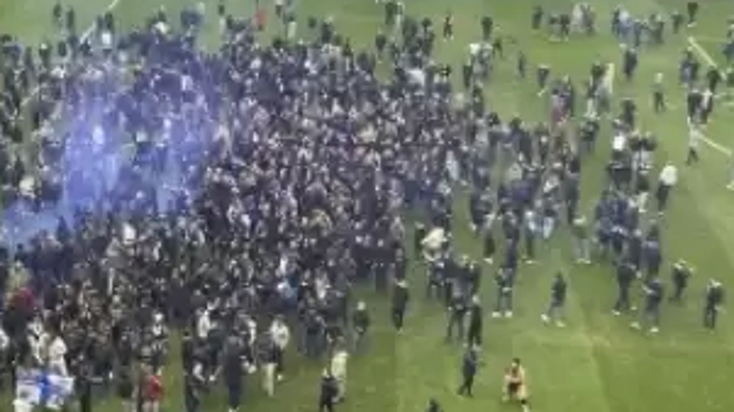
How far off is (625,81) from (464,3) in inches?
452

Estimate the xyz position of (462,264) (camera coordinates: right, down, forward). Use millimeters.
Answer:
(1626, 1016, 25971)

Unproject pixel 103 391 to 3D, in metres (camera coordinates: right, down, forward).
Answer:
(-4.19, 2.96, 23.29)

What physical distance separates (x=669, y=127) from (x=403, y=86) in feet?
23.0

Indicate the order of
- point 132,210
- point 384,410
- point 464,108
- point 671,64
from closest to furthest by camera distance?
point 384,410, point 132,210, point 464,108, point 671,64

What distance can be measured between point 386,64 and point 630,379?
1865 cm

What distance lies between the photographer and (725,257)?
30299 millimetres

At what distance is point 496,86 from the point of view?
41.0 m

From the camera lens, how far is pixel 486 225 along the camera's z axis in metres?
29.4

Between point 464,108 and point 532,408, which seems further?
point 464,108

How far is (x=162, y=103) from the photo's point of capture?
113 ft

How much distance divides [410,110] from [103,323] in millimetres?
12509

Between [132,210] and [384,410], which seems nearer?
[384,410]

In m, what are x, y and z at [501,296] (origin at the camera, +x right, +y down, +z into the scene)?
(2.41, 1.64, 27.26)

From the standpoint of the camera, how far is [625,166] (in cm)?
3200

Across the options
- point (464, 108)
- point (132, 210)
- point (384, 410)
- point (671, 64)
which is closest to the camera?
point (384, 410)

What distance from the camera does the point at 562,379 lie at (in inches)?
975

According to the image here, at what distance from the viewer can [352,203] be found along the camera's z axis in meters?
28.0

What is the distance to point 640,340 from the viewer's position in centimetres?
2628

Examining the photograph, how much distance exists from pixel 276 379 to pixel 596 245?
8.44 m

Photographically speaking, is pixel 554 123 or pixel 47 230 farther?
pixel 554 123

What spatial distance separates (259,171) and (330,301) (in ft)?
16.6

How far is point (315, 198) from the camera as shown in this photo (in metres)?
27.8
